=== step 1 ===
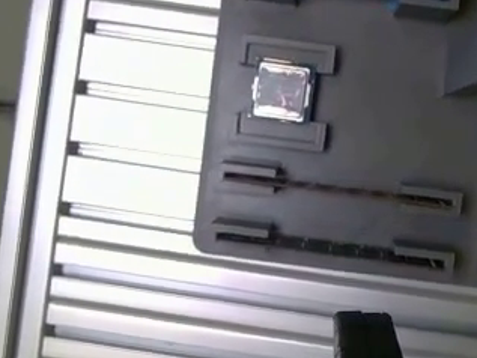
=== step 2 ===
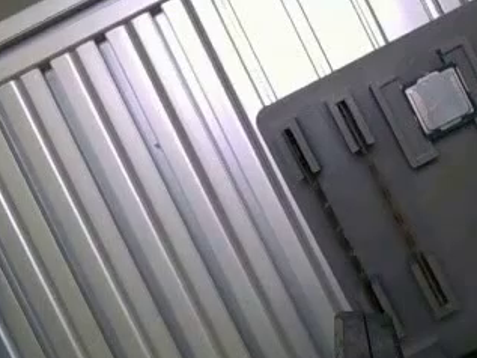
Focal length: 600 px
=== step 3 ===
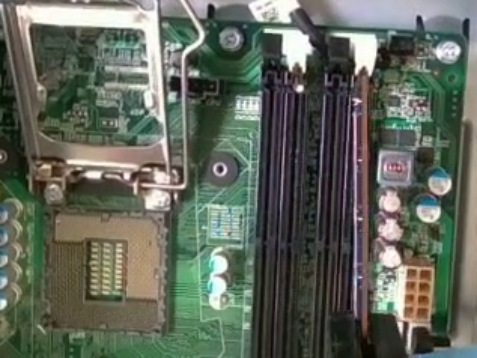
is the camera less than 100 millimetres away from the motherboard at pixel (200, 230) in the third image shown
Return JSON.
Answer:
{"result": false}
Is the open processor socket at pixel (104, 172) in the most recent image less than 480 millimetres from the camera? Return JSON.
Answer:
{"result": true}
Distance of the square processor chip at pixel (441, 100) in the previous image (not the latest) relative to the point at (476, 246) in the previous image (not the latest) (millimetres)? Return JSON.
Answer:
{"result_mm": 93}
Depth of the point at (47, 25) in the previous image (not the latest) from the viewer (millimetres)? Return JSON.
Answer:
{"result_mm": 394}
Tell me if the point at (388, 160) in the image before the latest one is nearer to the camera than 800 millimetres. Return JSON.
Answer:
{"result": true}
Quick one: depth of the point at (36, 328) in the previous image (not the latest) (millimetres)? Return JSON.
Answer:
{"result_mm": 408}
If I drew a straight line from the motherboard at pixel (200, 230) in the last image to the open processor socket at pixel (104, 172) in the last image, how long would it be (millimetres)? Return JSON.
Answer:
{"result_mm": 37}
